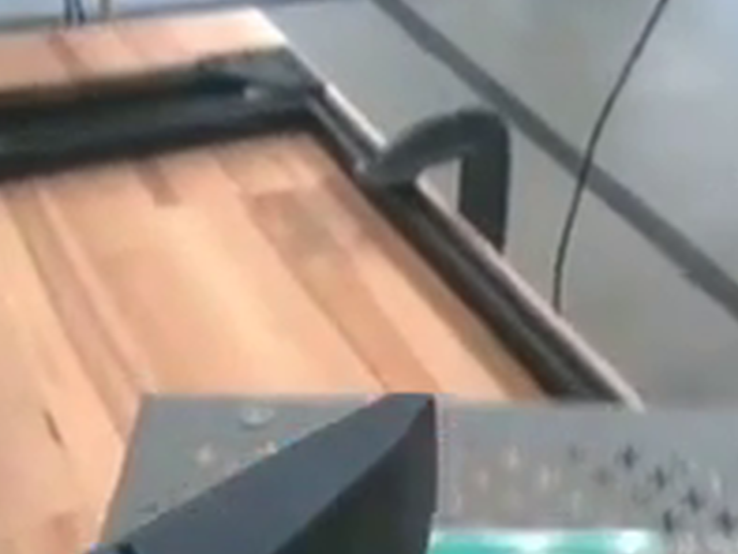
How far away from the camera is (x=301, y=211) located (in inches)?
28.42

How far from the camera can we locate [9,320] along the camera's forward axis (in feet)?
2.089

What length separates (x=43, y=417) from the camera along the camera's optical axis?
1.902 feet

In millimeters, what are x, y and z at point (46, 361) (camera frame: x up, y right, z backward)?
(-38, -140, -611)

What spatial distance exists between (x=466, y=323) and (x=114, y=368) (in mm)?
167

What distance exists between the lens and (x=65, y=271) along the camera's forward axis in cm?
66.9

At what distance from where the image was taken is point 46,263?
0.675 metres

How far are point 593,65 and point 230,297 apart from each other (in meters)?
2.399

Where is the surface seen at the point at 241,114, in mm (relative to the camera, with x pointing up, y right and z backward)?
(100, -72, -784)

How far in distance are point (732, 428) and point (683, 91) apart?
8.528 feet

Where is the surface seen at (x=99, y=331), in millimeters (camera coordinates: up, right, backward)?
(-25, -121, -629)

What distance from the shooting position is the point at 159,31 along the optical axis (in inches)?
35.02

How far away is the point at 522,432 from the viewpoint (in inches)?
13.52

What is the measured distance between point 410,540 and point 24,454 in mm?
482

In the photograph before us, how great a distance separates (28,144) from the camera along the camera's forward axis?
0.746m

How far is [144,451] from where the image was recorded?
0.338 meters

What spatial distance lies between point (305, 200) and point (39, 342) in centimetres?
17.5
